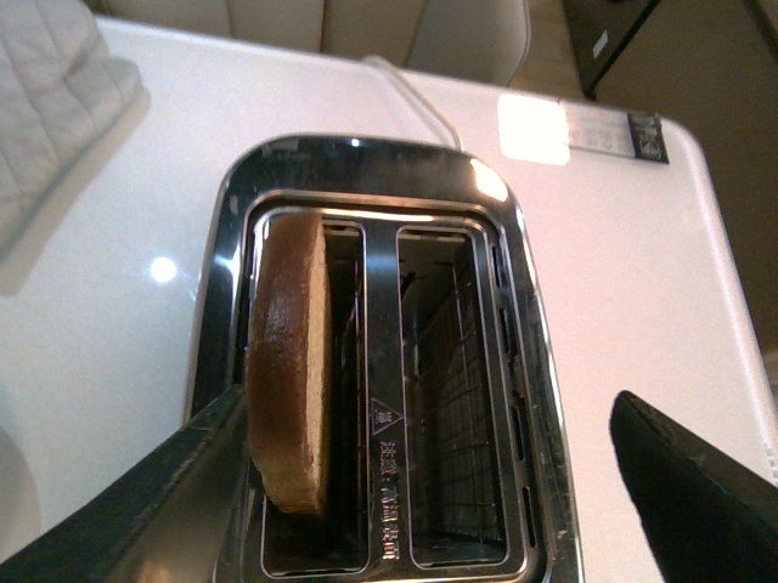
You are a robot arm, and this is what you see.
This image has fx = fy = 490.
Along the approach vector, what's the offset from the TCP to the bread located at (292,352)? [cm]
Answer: 4.7 centimeters
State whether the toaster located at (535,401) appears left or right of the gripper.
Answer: Right
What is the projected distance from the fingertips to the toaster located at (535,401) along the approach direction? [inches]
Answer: 3.7 inches
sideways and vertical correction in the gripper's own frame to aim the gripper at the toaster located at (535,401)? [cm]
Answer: Right: 6.0 centimeters, then down: 8.5 centimeters
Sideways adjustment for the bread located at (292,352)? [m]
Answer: Left: 0.038 meters
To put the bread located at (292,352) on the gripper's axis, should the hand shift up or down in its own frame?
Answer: Down
